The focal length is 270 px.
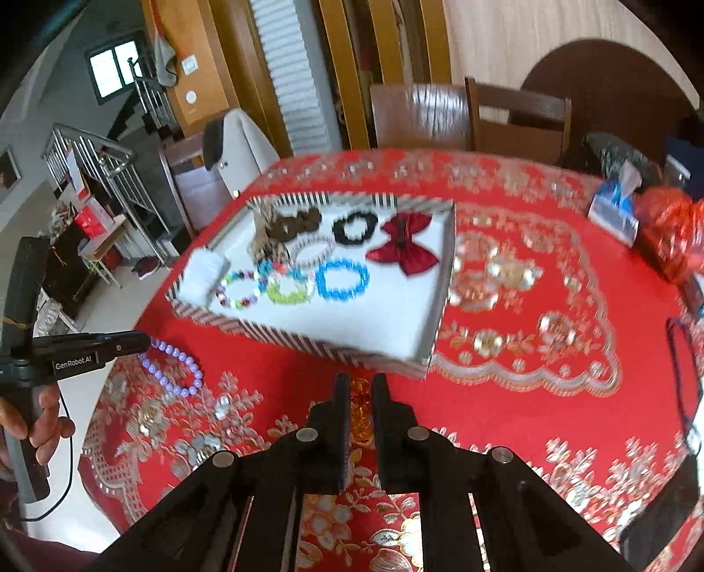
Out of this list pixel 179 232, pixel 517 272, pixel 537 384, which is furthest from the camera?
pixel 179 232

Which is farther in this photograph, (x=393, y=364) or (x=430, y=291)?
(x=430, y=291)

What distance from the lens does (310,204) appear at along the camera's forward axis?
15.22 inches

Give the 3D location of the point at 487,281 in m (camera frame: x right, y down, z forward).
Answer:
(0.146, -0.034, 0.273)

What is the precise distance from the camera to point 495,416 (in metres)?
0.188

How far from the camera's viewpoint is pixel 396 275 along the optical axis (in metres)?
0.293

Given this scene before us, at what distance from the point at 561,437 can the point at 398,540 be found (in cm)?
15.5

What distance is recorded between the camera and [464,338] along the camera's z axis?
0.775ft

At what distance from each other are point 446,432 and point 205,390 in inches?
9.20

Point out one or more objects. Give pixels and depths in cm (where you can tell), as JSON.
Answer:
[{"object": "amber bracelet", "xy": [361, 409]}, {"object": "tissue pack", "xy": [614, 207]}, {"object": "purple bracelet", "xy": [174, 368]}, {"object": "blue bracelet", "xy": [342, 280]}, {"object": "red floral worktop", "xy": [506, 396], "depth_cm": 19.5}, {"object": "orange bag", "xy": [673, 238]}]

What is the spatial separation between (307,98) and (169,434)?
1164 mm

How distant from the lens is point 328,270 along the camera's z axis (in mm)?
315

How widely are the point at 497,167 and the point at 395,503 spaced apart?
585mm

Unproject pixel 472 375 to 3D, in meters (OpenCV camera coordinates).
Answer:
(0.101, 0.055, 0.213)

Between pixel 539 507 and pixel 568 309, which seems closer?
pixel 539 507

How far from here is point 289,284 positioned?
311mm

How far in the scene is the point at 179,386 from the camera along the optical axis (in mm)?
250

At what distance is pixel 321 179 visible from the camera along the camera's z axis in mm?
488
